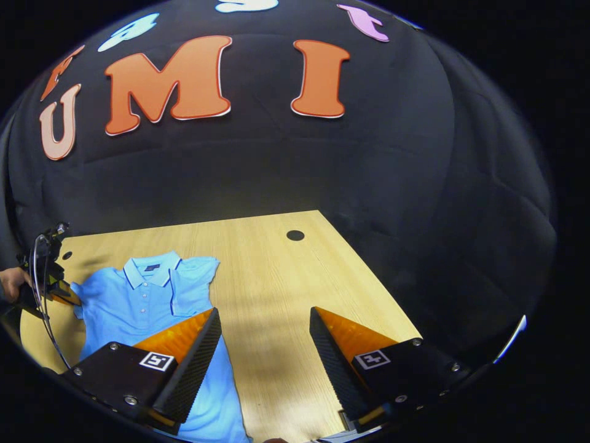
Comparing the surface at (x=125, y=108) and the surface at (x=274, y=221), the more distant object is the surface at (x=274, y=221).
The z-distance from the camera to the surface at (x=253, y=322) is 30 cm.
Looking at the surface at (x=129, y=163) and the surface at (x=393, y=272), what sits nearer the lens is the surface at (x=129, y=163).
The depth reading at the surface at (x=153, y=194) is 46 cm.
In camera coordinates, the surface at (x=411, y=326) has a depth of 29 cm.
